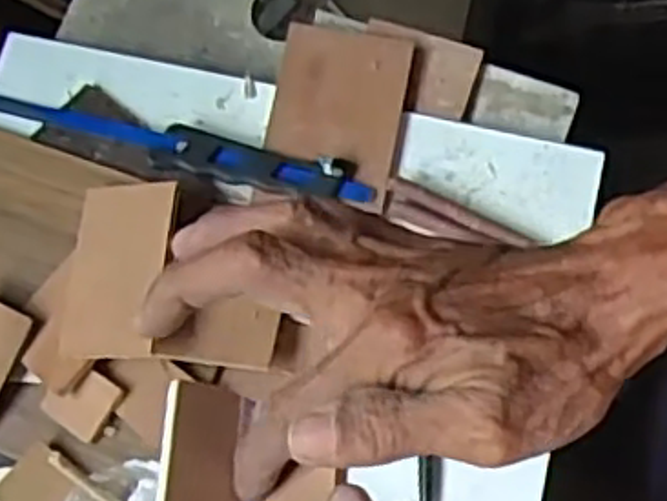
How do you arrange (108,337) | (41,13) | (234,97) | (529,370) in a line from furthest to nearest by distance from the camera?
(41,13), (234,97), (108,337), (529,370)

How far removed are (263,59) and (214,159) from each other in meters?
0.09

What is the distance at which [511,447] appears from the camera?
31.7 cm

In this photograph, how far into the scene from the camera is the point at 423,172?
66.7 centimetres

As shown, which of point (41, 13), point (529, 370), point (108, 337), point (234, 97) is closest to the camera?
point (529, 370)

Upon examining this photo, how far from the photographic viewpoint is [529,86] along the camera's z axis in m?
0.70

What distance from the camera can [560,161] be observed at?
26.49 inches

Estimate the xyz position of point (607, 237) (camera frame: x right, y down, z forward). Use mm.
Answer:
(91, -4, 349)

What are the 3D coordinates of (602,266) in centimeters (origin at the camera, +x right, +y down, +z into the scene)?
(8.7, 0.5, 34.2)

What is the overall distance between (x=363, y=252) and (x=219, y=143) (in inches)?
12.29

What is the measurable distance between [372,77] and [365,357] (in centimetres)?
37.8

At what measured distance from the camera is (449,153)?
0.67 metres

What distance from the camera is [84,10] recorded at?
714 millimetres

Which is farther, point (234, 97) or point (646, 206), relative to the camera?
point (234, 97)

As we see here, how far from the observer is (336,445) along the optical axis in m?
0.32

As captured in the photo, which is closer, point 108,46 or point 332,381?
point 332,381

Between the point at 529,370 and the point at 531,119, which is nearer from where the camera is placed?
the point at 529,370

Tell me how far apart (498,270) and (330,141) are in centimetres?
33.6

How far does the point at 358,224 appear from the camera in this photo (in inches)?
15.25

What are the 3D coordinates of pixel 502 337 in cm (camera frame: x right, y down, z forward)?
(5.2, 2.7, 32.6)

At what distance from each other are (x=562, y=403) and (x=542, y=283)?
0.04m

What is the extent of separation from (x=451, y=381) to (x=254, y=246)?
0.08 metres

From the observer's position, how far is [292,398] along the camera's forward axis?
0.35m
